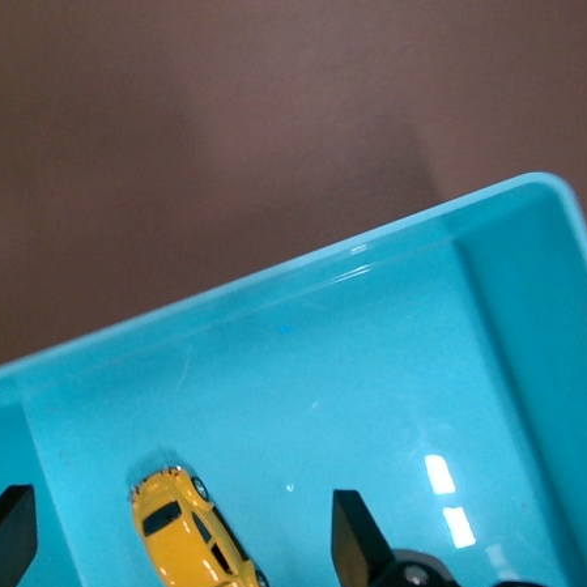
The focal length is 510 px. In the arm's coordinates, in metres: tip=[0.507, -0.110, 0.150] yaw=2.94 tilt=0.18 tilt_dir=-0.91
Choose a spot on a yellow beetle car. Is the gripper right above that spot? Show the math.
Yellow beetle car: at (205, 569)
Spot straight below the gripper: (237, 410)
Gap right in the picture ≈ -0.015 m
Gap up in the picture ≈ -0.085 m
Picture right, in the arm's axes = (cos(yaw), sin(yaw)) = (cos(2.94), sin(2.94)) = (-0.980, 0.200)
Picture up, in the arm's axes = (-sin(yaw), cos(yaw)) = (-0.200, -0.980)
Move = gap right × picture right + gap up × picture up = -0.015 × (-0.980, 0.200) + (-0.085) × (-0.200, -0.980) = (0.032, 0.080) m
New position = tip + move = (0.507, -0.110) + (0.032, 0.080) = (0.539, -0.030) m
Length of the move = √(0.032² + 0.080²) = 0.086 m
Lined up (within 0.02 m)? 0.086 ≥ 0.02, so no
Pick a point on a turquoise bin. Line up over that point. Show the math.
Turquoise bin: at (437, 365)
Spot straight below the gripper: (237, 410)
Gap right in the picture ≈ 0.122 m
Gap up in the picture ≈ 0.028 m
Picture right, in the arm's axes = (cos(yaw), sin(yaw)) = (cos(2.94), sin(2.94)) = (-0.980, 0.200)
Picture up, in the arm's axes = (-sin(yaw), cos(yaw)) = (-0.200, -0.980)
Move = gap right × picture right + gap up × picture up = 0.122 × (-0.980, 0.200) + 0.028 × (-0.200, -0.980) = (-0.125, -0.003) m
New position = tip + move = (0.507, -0.110) + (-0.125, -0.003) = (0.382, -0.113) m
Length of the move = √((-0.125)² + (-0.003)²) = 0.125 m
Lined up before moving (within 0.02 m)? 0.125 ≥ 0.02, so no
